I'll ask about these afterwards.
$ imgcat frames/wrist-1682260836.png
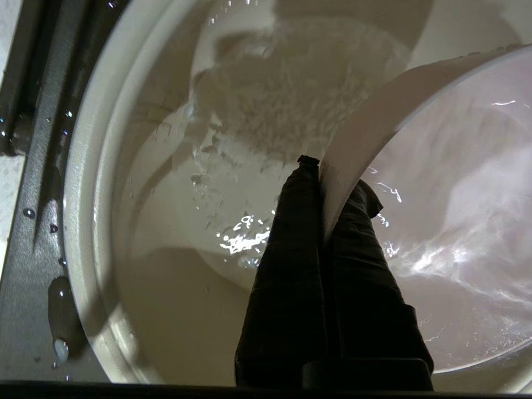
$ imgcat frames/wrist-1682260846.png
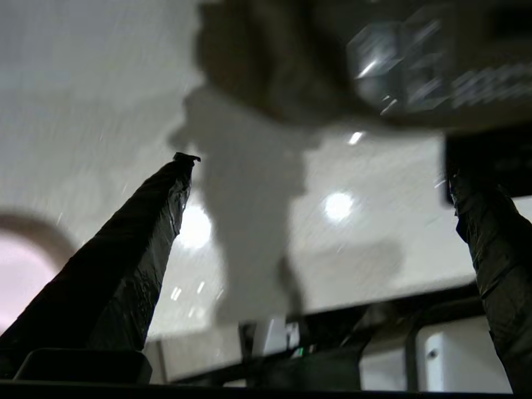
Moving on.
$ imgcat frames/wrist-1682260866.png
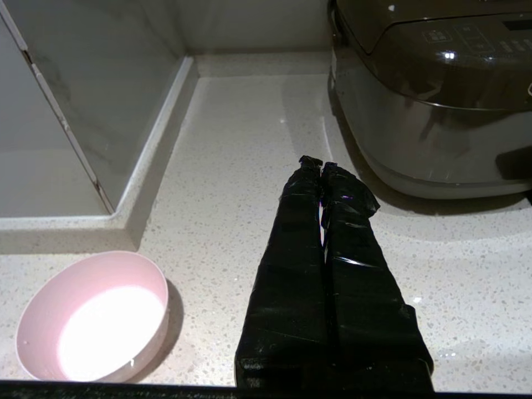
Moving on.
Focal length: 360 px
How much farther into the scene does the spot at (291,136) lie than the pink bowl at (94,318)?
179 mm
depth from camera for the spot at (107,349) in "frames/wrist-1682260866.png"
309 mm
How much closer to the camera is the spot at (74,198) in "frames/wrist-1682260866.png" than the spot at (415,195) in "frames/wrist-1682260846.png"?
59 mm
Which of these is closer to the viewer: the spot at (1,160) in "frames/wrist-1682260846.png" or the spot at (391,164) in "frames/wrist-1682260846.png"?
The spot at (1,160) in "frames/wrist-1682260846.png"
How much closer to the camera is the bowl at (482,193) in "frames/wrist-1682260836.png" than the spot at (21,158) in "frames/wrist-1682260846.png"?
147 mm
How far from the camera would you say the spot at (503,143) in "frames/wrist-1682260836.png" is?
156 mm
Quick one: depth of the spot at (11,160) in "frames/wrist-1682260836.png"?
227 mm
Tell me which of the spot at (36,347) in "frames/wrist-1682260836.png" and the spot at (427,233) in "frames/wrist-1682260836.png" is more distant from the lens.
The spot at (36,347) in "frames/wrist-1682260836.png"
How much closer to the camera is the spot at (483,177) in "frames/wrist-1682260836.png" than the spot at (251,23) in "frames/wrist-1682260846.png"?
161 mm
